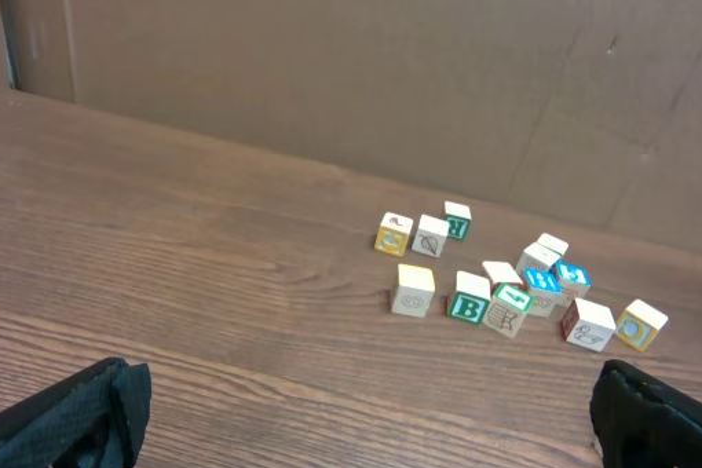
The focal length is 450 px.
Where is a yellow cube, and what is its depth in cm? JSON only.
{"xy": [642, 320], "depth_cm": 39.7}
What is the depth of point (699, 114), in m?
0.54
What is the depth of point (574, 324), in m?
0.39
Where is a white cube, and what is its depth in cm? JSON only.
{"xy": [587, 324], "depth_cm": 38.0}
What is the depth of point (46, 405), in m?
0.07
